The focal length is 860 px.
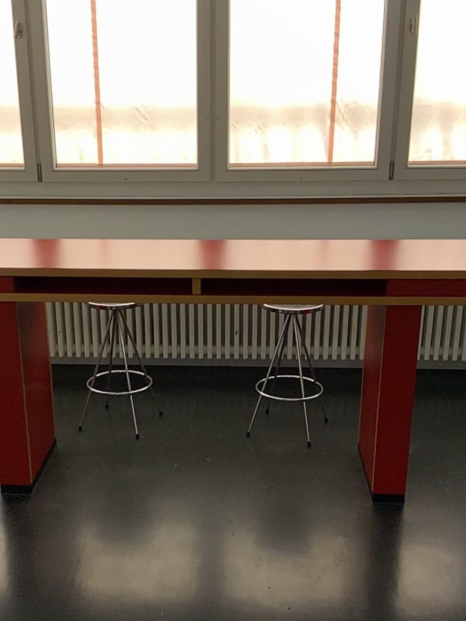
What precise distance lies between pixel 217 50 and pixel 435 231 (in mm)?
1376

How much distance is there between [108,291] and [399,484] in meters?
1.28

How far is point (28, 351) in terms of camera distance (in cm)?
312

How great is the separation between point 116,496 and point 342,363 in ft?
5.72

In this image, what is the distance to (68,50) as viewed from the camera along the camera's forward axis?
435 cm

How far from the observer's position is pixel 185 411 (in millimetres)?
3990

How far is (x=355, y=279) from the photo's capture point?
2.93 meters

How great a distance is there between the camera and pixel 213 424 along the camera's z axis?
12.7 ft

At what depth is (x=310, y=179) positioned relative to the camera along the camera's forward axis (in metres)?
4.40

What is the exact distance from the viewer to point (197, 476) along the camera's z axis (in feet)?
11.1

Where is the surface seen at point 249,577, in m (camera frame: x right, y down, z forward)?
(0.06, 0.85, 2.70)

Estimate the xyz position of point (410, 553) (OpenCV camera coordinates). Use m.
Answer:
(0.59, 0.81, 2.85)

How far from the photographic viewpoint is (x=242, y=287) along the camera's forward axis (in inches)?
115

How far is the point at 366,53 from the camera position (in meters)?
4.33

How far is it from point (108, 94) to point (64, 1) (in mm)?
482

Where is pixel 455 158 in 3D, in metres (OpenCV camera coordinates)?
(1.11, -0.75, 4.42)
